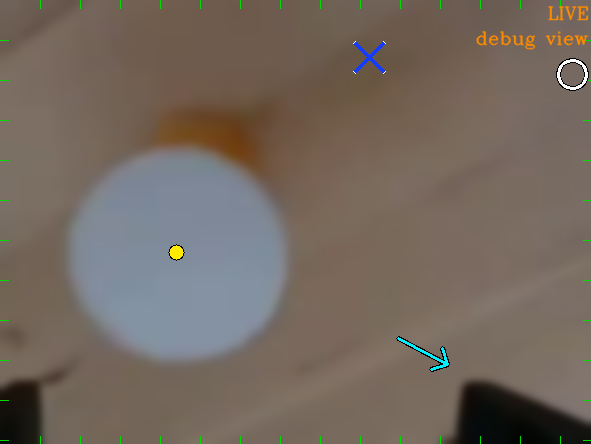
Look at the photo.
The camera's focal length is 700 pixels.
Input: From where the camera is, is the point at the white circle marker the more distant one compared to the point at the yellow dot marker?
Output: yes
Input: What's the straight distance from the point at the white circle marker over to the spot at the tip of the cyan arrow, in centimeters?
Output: 9.3 centimetres
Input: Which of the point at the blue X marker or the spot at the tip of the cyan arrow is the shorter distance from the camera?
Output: the point at the blue X marker
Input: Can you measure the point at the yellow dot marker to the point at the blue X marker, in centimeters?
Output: 8.6 centimetres
